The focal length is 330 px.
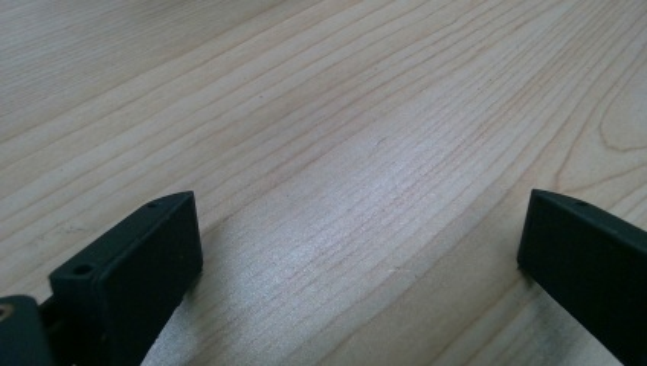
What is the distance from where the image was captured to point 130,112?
0.439ft

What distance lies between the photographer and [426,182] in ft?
0.397

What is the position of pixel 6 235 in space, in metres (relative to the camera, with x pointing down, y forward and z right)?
(0.017, 0.110, -0.106)

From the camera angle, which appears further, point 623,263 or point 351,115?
point 351,115

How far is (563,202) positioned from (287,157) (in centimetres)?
8.6

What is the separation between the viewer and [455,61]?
5.77 inches

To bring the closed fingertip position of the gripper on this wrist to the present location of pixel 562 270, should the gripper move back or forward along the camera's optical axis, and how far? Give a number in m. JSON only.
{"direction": "back", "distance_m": 0.039}

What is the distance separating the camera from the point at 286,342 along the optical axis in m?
0.097

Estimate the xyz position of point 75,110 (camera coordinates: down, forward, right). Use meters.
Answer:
(-0.030, 0.134, -0.101)

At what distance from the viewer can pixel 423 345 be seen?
0.317ft

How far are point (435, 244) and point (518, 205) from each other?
1.36 inches

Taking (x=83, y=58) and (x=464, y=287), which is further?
(x=83, y=58)

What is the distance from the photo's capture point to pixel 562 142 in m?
0.128

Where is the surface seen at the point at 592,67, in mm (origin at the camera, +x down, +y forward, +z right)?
(-51, 144, 118)

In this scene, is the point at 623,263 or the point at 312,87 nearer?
the point at 623,263

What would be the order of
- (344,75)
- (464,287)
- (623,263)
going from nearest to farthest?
(623,263) < (464,287) < (344,75)

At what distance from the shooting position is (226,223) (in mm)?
113

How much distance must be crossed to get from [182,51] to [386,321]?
0.140 metres

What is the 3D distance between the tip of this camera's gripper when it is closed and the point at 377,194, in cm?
1.1

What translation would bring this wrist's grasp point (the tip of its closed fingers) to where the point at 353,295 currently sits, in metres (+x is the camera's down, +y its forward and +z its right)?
(0.027, -0.010, 0.000)

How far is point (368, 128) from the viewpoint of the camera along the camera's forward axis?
13.1 centimetres

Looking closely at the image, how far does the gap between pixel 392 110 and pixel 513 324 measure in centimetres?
8.6

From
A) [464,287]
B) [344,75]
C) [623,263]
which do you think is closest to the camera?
[623,263]

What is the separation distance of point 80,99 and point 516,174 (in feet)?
0.577

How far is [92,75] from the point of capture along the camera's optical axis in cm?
14.2

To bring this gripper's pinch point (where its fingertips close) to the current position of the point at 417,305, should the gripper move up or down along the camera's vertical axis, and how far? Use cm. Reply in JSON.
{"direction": "down", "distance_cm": 3.0}

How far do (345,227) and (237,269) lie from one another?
38 millimetres
